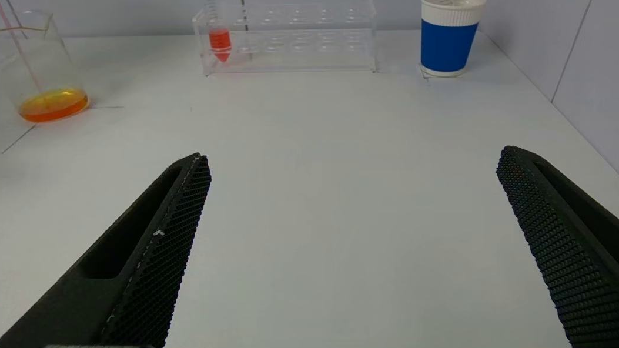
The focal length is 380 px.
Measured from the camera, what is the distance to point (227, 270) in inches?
10.67

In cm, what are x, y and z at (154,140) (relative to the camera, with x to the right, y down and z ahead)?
(-16.4, -3.6, 41.1)

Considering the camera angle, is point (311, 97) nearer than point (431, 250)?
No

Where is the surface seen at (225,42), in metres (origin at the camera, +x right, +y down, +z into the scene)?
(-0.113, -0.177, 0.520)

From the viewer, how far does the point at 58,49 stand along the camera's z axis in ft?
1.43

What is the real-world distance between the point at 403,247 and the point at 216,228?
0.476 feet

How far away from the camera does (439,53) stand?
476mm

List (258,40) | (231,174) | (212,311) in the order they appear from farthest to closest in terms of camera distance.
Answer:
(258,40) → (231,174) → (212,311)

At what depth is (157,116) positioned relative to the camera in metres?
0.45

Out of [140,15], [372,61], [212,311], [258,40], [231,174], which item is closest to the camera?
[212,311]

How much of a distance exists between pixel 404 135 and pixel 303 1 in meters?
0.38

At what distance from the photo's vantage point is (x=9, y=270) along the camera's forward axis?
0.922 feet

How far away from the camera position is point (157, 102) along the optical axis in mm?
480

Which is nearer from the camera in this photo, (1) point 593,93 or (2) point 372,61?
(1) point 593,93

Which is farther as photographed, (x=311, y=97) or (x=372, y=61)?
(x=372, y=61)

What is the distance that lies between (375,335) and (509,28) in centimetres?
50.2

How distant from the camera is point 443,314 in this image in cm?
23.4

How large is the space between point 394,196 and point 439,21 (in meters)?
0.25

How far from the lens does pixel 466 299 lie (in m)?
0.24

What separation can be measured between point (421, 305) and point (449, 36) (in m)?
0.35

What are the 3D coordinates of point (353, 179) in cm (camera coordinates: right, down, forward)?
(3.9, 0.5, 34.3)

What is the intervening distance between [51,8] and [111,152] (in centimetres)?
45.0

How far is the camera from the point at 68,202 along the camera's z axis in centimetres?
33.8
